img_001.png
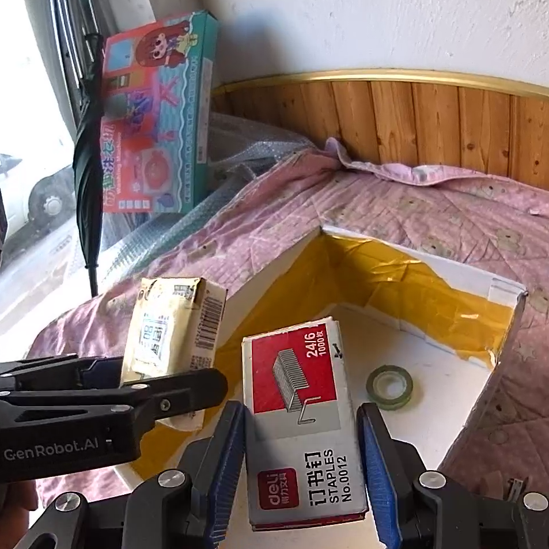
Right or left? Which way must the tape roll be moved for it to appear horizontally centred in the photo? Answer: left
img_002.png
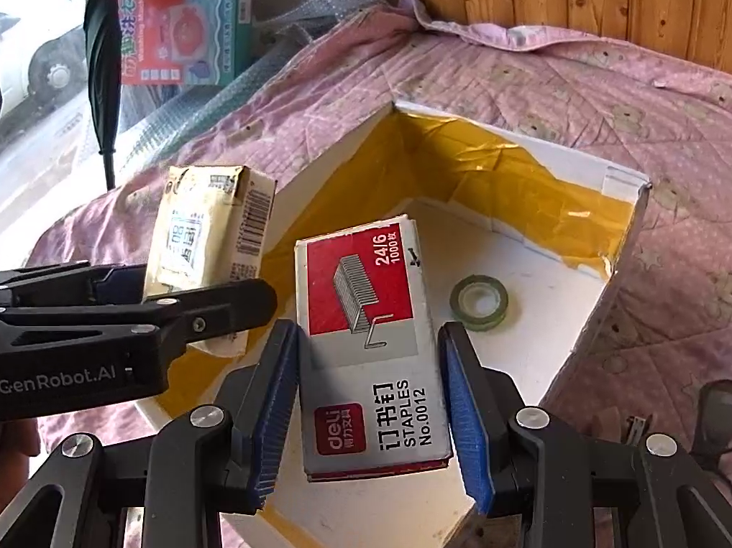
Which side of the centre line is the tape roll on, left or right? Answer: right
